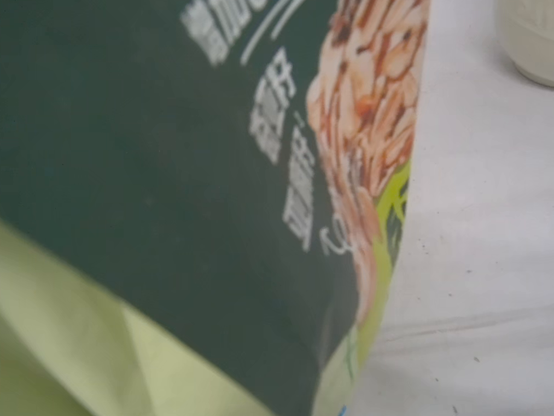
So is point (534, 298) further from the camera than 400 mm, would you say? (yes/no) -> no
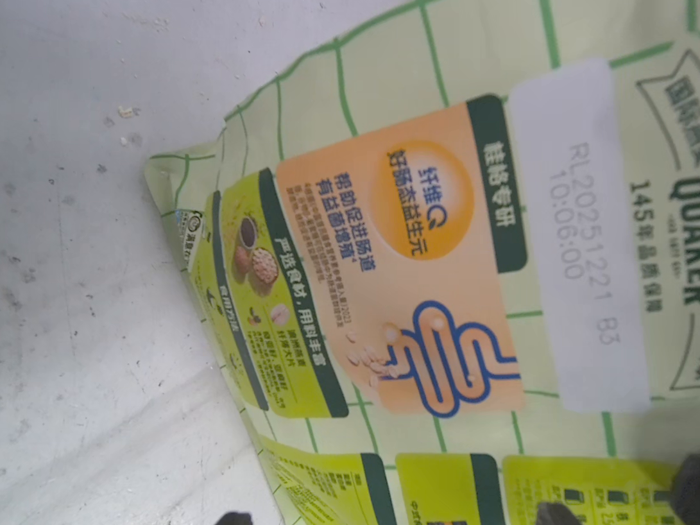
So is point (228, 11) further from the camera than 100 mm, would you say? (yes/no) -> yes
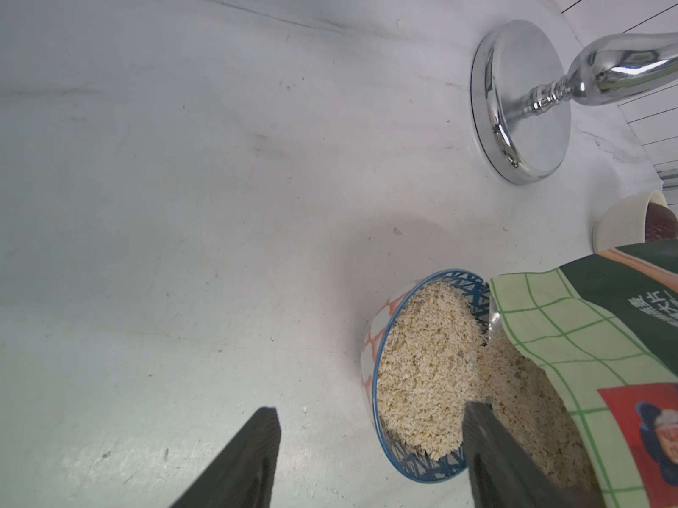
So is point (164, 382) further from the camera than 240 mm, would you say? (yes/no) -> no
